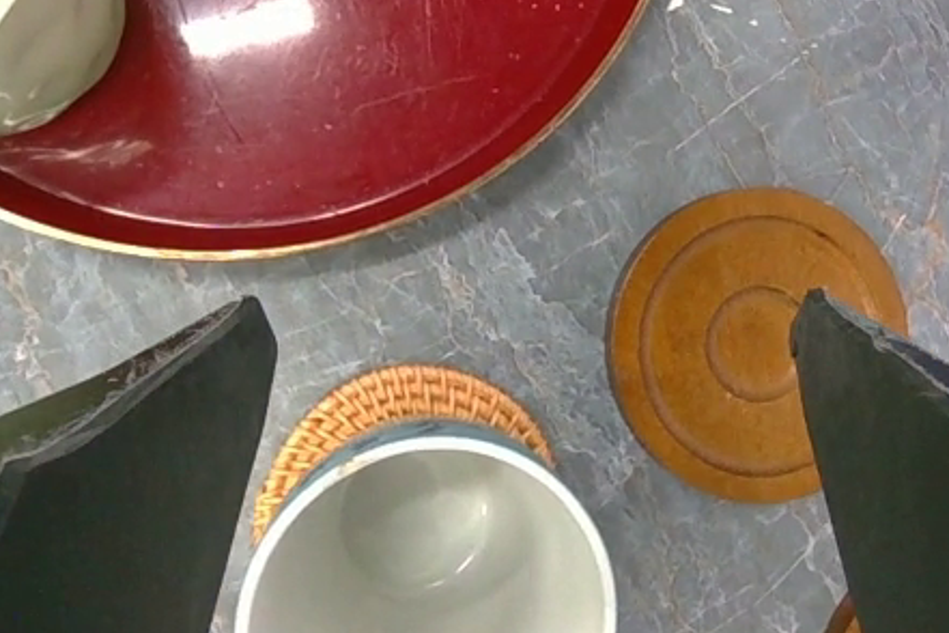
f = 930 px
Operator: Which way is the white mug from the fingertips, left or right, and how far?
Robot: 3.7 cm to the left
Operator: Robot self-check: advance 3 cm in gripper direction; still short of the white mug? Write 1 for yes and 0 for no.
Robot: 0
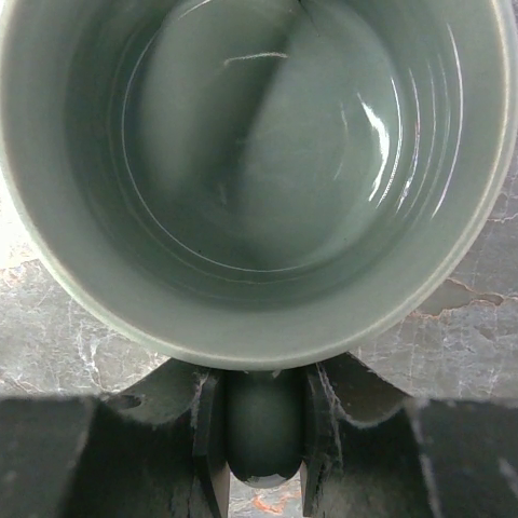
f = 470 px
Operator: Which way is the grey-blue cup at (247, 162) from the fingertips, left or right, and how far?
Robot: 0.6 cm to the left
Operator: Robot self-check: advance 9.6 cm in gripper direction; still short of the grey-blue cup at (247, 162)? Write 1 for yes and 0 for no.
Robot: 0
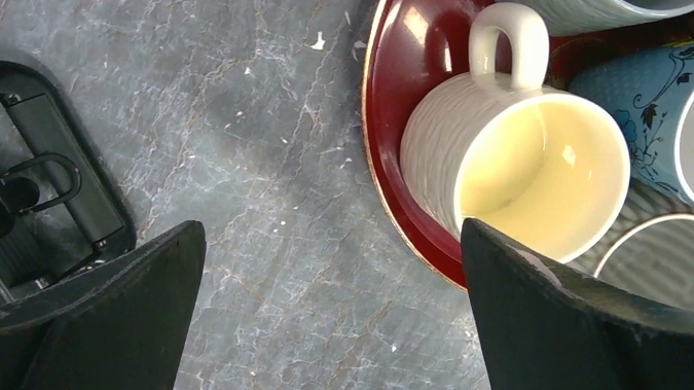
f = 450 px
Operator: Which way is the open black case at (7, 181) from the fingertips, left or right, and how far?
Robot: 18.4 cm to the left
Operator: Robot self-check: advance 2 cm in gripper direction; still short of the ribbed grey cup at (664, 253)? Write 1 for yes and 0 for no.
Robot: 1
